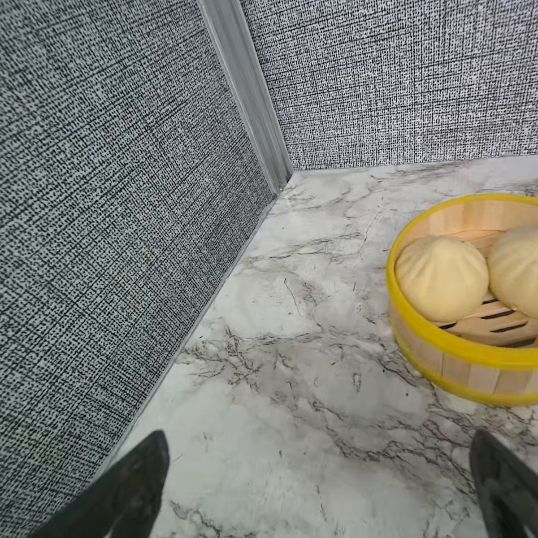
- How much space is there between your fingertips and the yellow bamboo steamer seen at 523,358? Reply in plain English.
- The separation between the fingertips and the yellow bamboo steamer measures 151 mm.
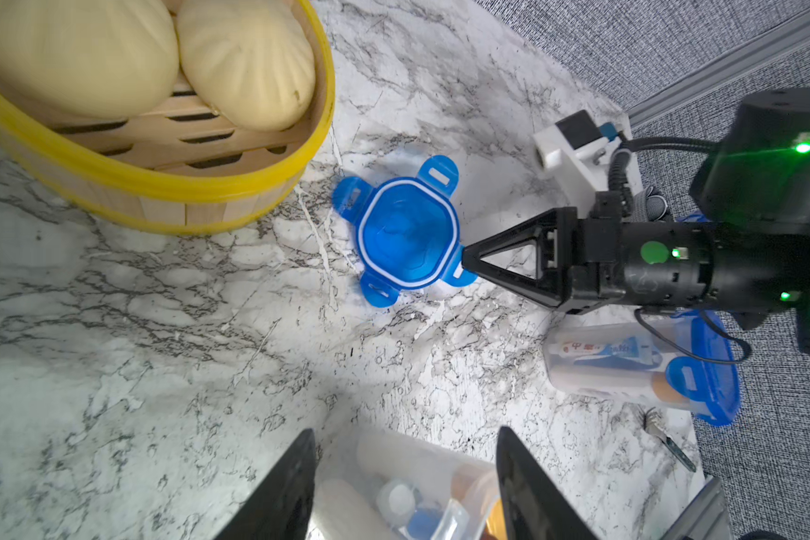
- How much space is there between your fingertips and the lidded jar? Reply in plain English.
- The separation between the fingertips and the lidded jar measures 288 mm.
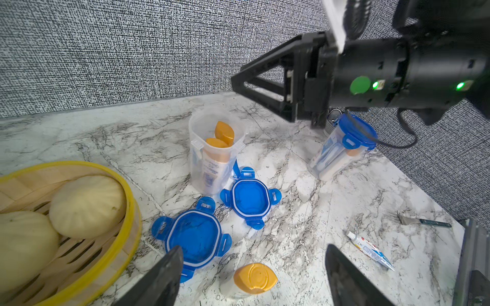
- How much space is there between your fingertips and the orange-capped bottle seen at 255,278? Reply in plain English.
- The separation between the fingertips and the orange-capped bottle seen at 255,278 measures 92 mm.
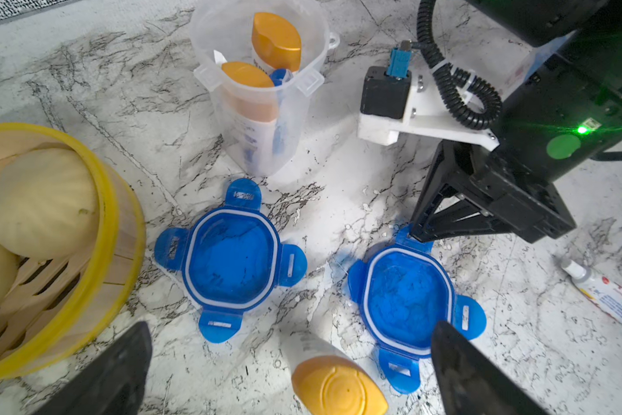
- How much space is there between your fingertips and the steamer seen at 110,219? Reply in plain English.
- The separation between the fingertips and the steamer seen at 110,219 measures 160 mm.
